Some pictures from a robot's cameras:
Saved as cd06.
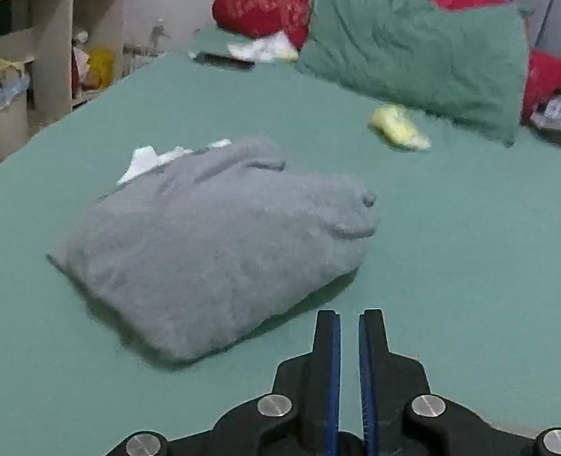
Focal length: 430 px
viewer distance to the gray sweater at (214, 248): 0.365 m.
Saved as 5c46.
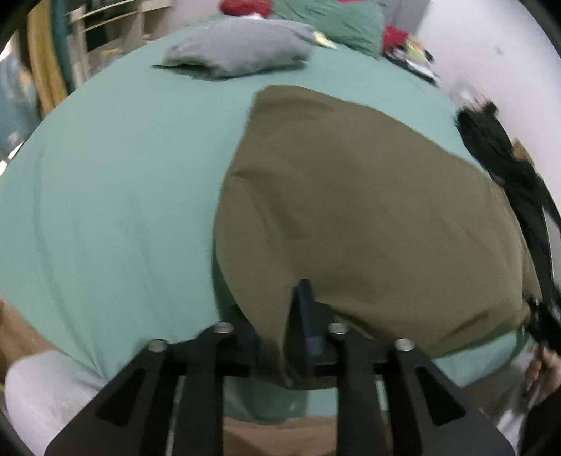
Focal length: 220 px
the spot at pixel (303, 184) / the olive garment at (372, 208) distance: 0.050 m.
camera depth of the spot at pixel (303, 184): 0.151 m.
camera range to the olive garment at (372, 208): 0.135 m.
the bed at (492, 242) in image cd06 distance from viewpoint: 0.587 m.
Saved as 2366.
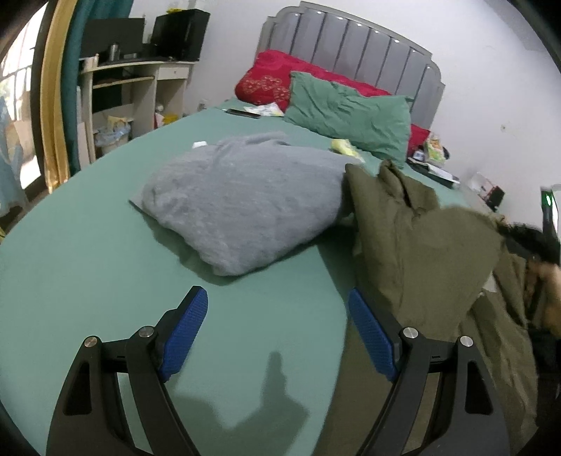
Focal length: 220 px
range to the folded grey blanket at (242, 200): 0.218 m.
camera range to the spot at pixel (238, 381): 0.149 m.
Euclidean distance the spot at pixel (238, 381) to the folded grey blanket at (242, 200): 0.173 m.
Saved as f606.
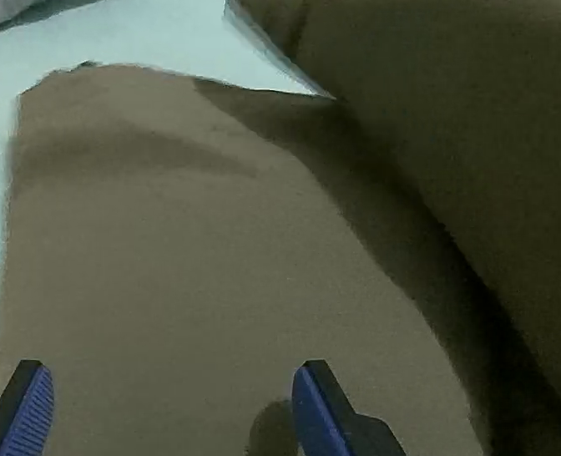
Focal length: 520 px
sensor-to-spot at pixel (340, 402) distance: 0.103 m.
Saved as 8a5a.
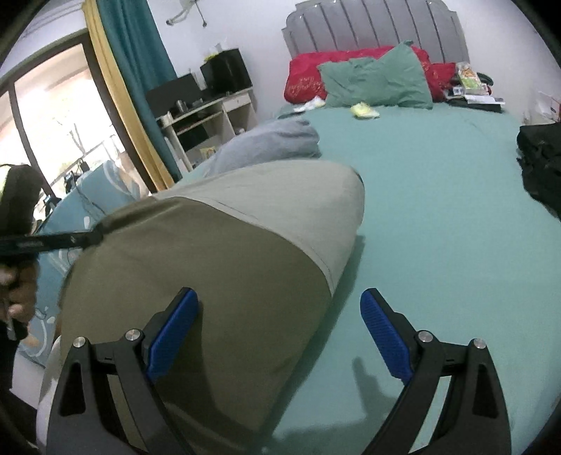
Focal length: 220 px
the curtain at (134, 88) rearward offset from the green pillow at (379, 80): 0.279 m.
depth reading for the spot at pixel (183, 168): 1.505 m.
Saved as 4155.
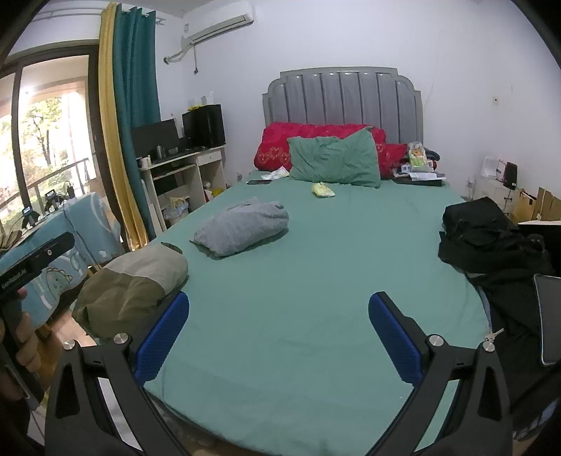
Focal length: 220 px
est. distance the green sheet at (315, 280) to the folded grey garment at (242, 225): 0.286 m.
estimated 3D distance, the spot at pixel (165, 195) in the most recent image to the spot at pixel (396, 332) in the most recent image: 2.053 m.
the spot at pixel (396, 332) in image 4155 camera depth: 0.075 m.
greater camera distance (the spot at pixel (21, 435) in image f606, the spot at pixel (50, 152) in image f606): The spot at pixel (50, 152) in image f606.
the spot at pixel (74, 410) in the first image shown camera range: 0.309 m.
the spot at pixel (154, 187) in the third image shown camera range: 0.230 m.
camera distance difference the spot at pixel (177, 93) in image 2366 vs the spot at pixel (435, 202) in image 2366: 0.785 m.
